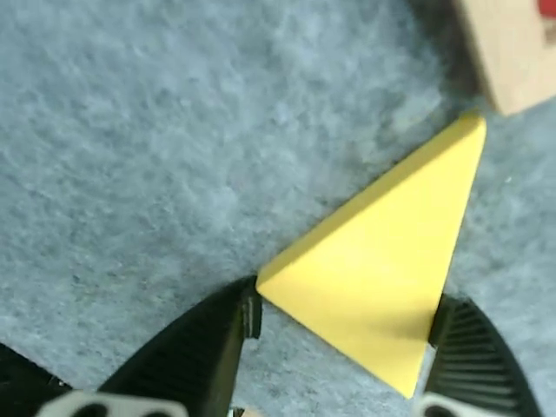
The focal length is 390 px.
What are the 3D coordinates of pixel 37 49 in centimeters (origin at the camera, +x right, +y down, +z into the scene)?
(-5.1, -3.3, 8.0)

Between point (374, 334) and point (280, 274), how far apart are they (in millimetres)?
34

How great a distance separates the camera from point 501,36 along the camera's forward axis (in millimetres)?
66

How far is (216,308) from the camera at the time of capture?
102 millimetres

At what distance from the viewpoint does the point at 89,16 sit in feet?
0.249

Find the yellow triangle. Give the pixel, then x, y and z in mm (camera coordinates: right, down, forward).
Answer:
[373, 295], at (23, 23, 104)

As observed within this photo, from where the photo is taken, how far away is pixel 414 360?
118mm

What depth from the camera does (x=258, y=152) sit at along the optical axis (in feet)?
0.298

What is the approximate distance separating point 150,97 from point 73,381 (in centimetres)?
12.2

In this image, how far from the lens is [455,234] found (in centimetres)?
9.2

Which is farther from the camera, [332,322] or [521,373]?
[332,322]

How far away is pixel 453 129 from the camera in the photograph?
8.3 cm

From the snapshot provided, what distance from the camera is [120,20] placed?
0.076 m

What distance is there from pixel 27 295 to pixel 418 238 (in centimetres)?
12.0

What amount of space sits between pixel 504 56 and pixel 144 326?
0.122 meters

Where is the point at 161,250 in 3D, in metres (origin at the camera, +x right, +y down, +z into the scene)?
(-0.036, 0.012, 0.110)

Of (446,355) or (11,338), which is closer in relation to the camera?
(446,355)
